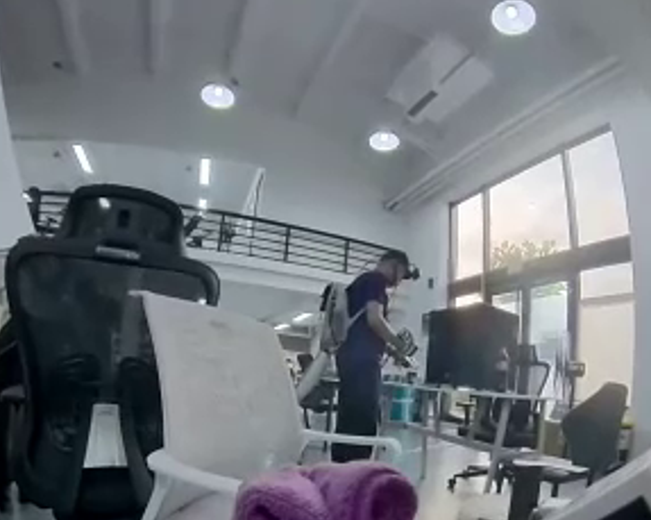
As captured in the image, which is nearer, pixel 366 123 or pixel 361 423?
pixel 361 423

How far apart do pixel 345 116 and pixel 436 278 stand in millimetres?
3358

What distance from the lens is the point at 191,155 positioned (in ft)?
20.67

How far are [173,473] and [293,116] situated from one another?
6.97 metres

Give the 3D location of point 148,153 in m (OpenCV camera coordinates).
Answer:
(-3.096, -2.066, 6.064)

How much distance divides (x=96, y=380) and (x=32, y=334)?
184mm

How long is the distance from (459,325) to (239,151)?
5707 millimetres

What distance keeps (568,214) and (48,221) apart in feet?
26.50

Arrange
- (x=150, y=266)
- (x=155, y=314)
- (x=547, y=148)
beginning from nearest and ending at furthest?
(x=155, y=314) → (x=150, y=266) → (x=547, y=148)

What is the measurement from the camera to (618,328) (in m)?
3.48

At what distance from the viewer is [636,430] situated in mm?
2592

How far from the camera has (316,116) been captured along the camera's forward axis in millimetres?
6544

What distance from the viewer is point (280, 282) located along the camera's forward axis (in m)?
6.44

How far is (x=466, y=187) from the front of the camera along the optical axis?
6306 millimetres

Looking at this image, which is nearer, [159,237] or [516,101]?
[159,237]

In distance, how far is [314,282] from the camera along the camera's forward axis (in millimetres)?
6581

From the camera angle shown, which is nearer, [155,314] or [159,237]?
[155,314]

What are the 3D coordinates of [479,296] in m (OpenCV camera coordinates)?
(2.618, 0.508, 5.664)

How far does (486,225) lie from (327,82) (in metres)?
3.56

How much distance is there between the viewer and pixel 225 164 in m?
6.61

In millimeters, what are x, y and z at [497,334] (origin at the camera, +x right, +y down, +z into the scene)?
(912, 348, 1692)

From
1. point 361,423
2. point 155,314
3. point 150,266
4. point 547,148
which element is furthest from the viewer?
point 547,148

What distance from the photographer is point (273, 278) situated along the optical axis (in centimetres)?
643.2
